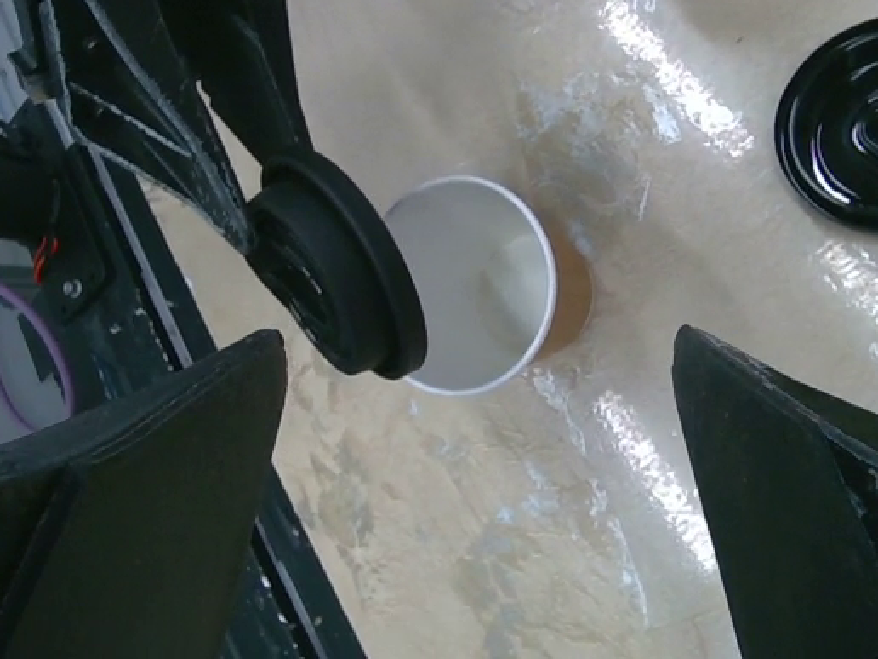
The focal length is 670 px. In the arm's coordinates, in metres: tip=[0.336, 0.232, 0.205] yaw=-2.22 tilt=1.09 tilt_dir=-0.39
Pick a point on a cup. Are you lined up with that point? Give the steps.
Cup: at (496, 292)
Spot straight below the gripper: (658, 354)
Gap right in the picture ≈ -0.085 m
Gap up in the picture ≈ 0.034 m
Picture right, in the arm's axes = (cos(yaw), sin(yaw)) = (cos(-2.22), sin(-2.22)) = (-0.605, -0.797)
Picture up, in the arm's axes = (-sin(yaw), cos(yaw)) = (0.797, -0.605)
Move = gap right × picture right + gap up × picture up = -0.085 × (-0.605, -0.797) + 0.034 × (0.797, -0.605) = (0.079, 0.047) m
Goal = tip + move = (0.336, 0.232) + (0.079, 0.047) = (0.415, 0.279) m
Length of the move = √(0.079² + 0.047²) = 0.092 m
Lined up (within 0.02 m)? 0.092 ≥ 0.02, so no
